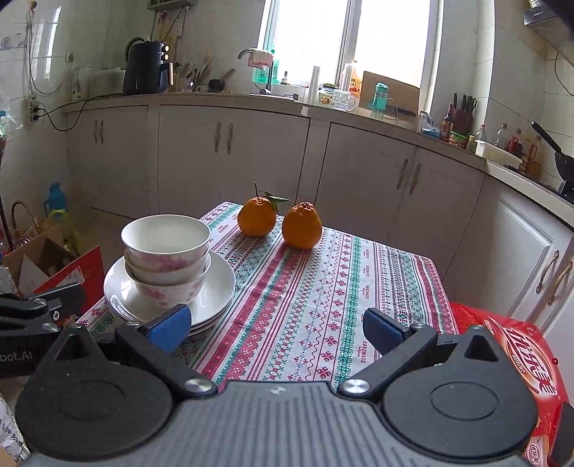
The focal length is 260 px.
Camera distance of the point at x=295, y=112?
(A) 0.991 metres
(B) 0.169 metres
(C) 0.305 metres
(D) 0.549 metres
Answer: (A)
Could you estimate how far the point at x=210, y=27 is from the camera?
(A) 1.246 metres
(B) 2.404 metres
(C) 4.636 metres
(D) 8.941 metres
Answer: (A)
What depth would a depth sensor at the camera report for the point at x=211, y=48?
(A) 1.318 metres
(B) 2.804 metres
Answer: (A)
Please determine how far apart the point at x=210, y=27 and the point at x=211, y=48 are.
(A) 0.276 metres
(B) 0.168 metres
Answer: (B)
